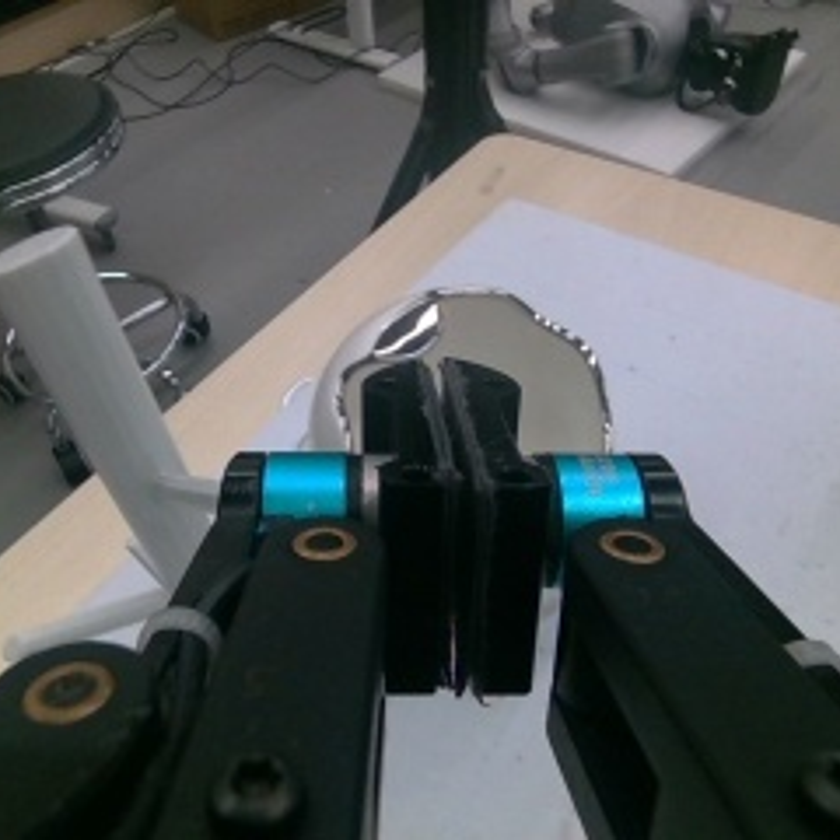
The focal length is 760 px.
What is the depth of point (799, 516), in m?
0.382
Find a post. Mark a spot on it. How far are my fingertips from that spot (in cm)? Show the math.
Where the fingertips would meet: at (432, 470), depth ≈ 11.4 cm
Post: at (82, 379), depth ≈ 16.2 cm
Ahead = object depth - fingertip depth = 16.2 - 11.4 = 4.8 cm
Right of the fingertips ≈ -7.0 cm
Down from the fingertips ≈ -1.6 cm
Straight-line distance = √(ahead² + right² + down²) = √(4.8² + (-7.0)² + (-1.6)²) = 8.6 cm
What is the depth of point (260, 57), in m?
2.249
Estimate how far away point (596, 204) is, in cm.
60.0
